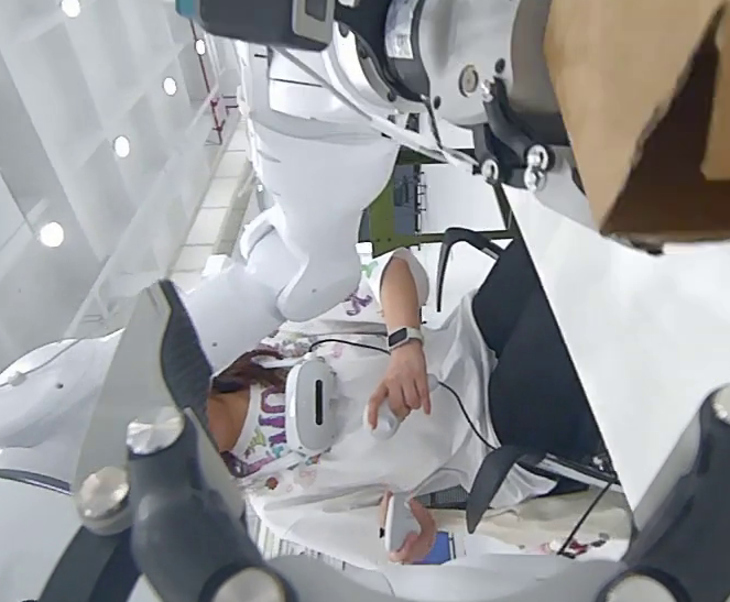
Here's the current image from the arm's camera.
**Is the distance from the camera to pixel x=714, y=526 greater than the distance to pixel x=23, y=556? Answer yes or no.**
no

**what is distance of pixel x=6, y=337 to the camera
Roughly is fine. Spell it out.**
four hundred eighty-eight centimetres

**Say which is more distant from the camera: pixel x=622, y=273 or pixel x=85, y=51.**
pixel x=85, y=51

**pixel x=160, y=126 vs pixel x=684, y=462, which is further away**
pixel x=160, y=126

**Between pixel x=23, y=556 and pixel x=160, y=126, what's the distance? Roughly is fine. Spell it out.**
six hundred sixty-eight centimetres

